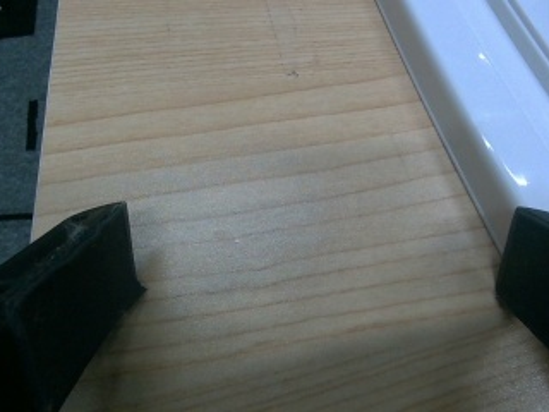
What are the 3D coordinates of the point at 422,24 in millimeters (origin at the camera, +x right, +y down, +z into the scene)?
(51, -62, 126)

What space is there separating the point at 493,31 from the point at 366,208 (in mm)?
80

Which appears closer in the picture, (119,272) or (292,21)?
(119,272)

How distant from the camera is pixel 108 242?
75mm

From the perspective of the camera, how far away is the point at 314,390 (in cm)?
9.0

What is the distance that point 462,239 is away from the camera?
0.105 m

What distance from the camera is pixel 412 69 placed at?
0.422 ft

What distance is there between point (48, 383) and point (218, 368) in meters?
0.041

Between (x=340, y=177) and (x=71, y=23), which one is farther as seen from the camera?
(x=71, y=23)

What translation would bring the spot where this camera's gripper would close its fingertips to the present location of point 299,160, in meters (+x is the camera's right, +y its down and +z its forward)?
(-0.004, -0.022, 0.003)

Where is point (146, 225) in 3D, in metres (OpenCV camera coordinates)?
(-0.037, 0.006, 0.108)

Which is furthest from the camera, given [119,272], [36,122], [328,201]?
[36,122]

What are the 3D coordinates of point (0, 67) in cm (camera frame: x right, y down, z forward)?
(-68.6, -34.7, 94.0)

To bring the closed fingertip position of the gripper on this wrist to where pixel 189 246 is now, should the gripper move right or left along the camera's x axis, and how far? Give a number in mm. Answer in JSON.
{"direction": "left", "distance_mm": 36}

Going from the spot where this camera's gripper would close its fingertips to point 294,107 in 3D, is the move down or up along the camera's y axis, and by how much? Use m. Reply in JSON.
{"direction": "up", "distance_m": 0.040}

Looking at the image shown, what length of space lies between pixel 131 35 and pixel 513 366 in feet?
0.523

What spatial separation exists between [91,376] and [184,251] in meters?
0.038

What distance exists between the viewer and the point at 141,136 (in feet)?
0.393

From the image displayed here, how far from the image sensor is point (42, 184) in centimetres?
11.2

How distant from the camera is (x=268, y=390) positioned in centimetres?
9.0

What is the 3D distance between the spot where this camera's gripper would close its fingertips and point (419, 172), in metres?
0.037

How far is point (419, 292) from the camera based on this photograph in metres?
0.099

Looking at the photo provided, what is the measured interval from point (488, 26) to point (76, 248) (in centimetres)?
14.4

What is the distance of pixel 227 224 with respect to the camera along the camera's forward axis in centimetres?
10.7

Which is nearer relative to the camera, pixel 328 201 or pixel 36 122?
pixel 328 201

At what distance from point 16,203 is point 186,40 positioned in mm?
828

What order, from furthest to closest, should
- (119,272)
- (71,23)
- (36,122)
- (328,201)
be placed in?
1. (36,122)
2. (71,23)
3. (328,201)
4. (119,272)
